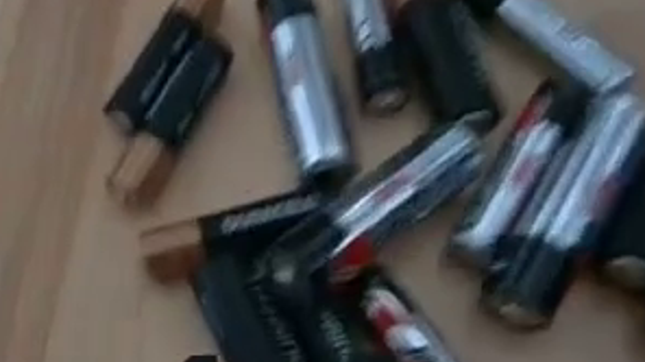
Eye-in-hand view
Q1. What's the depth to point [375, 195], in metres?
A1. 0.141 metres

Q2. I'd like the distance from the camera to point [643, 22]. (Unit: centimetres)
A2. 17.6 centimetres

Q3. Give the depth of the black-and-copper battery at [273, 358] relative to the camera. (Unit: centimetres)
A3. 13.0 centimetres

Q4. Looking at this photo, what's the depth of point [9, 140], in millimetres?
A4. 161 millimetres

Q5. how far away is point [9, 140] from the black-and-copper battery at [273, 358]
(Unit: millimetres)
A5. 84 millimetres

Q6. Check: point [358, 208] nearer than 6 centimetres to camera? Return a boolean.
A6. false

